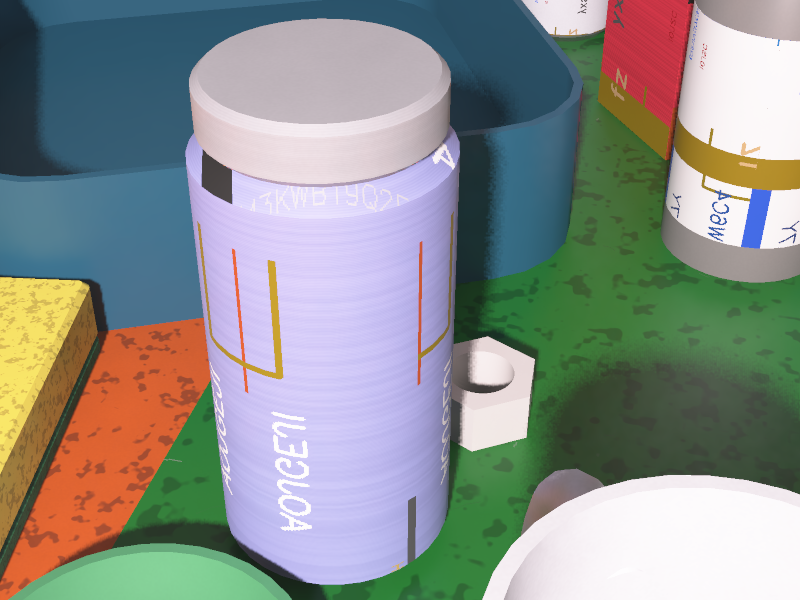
Checking: how far is the nut at [495, 409] from my camera right now? I need it in cm.
Approx. 36.9 cm
How far off is point [517, 183] from whoever took this picture? I need it in cm.
Approx. 43.2 cm
Distance of the jar at [328, 290] relative to the nut at [495, 409]? I need it in cm.
Approx. 11.5 cm
Distance of point [517, 152] from camera < 20 cm? Yes or no?
No
Estimate the distance between the camera and point [322, 472]. I need it in cm.
Approx. 30.2 cm
